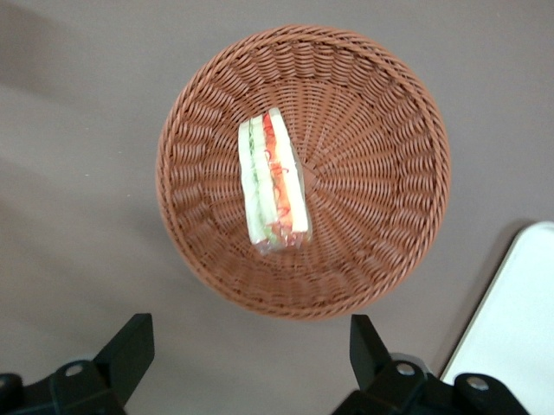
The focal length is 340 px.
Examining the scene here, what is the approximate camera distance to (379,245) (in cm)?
37.4

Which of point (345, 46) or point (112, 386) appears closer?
point (112, 386)

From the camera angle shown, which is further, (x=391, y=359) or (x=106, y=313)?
(x=106, y=313)

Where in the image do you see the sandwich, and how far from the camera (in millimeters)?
(275,181), 286 millimeters

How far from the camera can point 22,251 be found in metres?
0.399

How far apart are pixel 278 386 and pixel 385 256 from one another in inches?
8.51

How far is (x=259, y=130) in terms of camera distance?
32.4 centimetres

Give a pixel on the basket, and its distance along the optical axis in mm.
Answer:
(381,164), 370 mm

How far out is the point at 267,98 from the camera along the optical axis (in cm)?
36.3

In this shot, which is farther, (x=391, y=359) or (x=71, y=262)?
(x=71, y=262)

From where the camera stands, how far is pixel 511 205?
1.281 ft

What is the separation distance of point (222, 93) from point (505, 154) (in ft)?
1.071

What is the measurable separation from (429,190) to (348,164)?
87mm

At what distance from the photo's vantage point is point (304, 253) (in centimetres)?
38.7

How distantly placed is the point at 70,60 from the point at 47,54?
26 mm

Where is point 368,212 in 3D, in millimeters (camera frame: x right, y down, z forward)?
(100, 0, 378)

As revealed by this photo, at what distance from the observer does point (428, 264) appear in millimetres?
400

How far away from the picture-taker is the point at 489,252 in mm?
398

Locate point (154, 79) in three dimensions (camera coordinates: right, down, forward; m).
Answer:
(-0.140, -0.149, 0.374)
